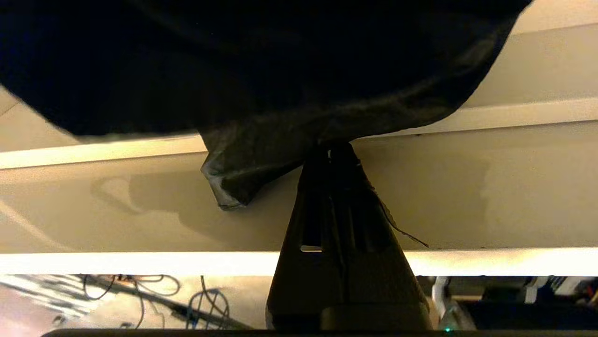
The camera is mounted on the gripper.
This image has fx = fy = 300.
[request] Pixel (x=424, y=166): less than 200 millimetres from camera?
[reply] Yes
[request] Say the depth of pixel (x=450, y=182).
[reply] 120 millimetres
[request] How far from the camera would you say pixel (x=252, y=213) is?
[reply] 134 millimetres
